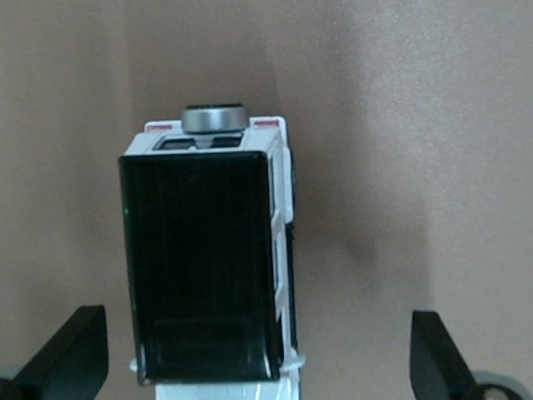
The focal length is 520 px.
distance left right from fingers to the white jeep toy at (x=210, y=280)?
0.5 in left
